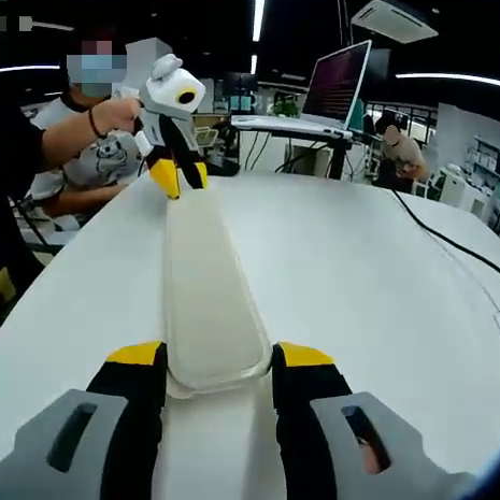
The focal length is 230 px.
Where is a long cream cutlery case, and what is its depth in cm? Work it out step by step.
Pixel: (206, 291)
Edge pixels: (163, 309), (246, 278)
Apparent size = √((246 - 163)² + (309 - 278)²) = 89 px
Physical size ≈ 5.6 cm
Depth = focal length × physical size / apparent size = 230 × 5.6 / 89 = 14.5 cm
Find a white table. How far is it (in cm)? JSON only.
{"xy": [363, 297], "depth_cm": 17.6}
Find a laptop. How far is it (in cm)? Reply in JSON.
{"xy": [338, 84], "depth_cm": 40.3}
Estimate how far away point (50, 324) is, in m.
0.138
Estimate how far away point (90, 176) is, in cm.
57.9
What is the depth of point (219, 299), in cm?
13.4
